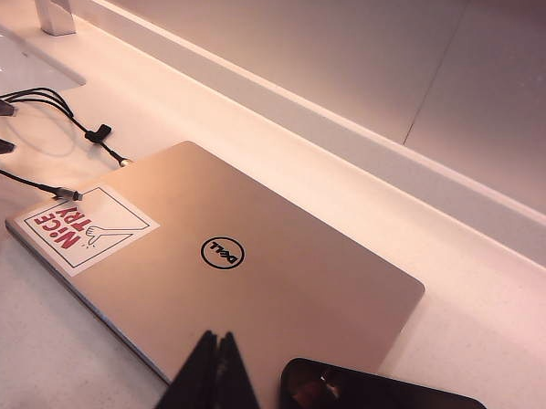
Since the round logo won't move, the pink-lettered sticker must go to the right in the image to meet it.
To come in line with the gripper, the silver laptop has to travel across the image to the right.
